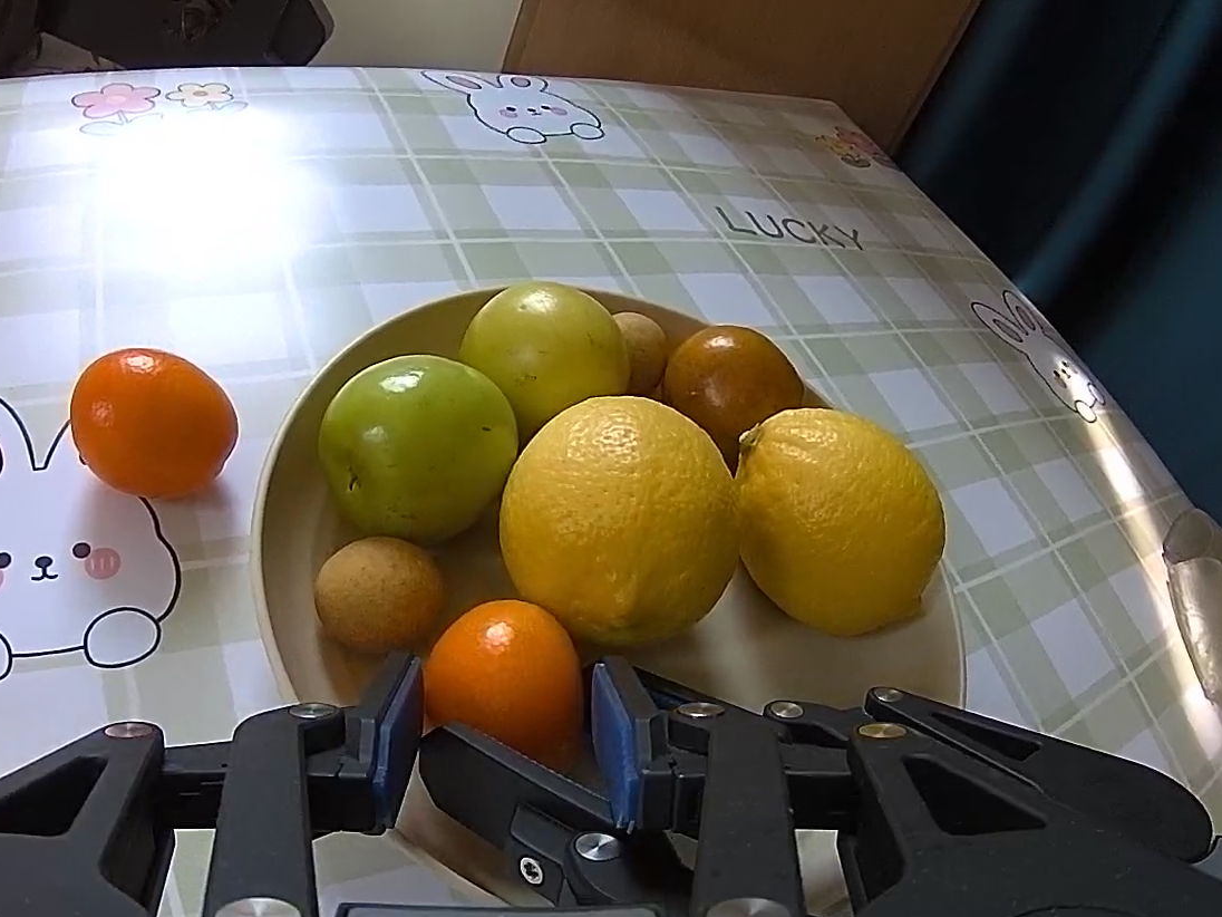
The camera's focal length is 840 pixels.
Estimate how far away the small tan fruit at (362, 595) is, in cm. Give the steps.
True size ≈ 2.9 cm
Opposite edges: (314, 595), (445, 595)
Apparent size = 445 - 314 = 131 px
Depth = focal length * true size / apparent size = 840 * 2.9 / 131 = 18.6 cm
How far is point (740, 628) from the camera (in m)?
0.223
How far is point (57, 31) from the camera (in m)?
0.893
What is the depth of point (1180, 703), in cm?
24.9
